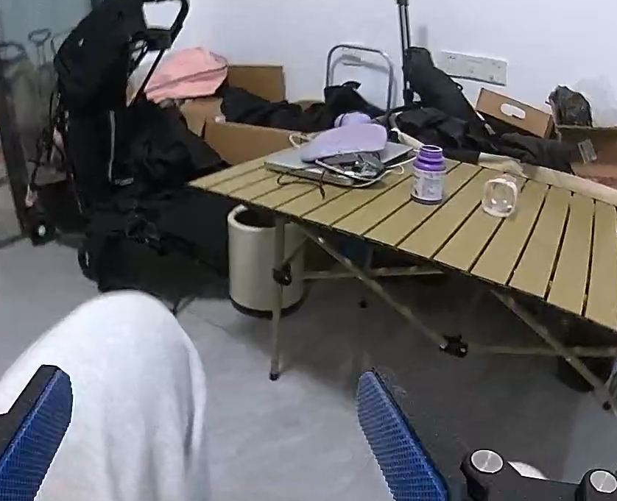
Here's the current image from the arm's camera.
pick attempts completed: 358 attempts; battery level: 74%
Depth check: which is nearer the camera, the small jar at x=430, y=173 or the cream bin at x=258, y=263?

small jar

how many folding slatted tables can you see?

just one

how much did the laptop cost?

can't tell from the photo

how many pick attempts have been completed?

358 attempts

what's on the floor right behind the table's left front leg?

it's a cream bin with a dark base.

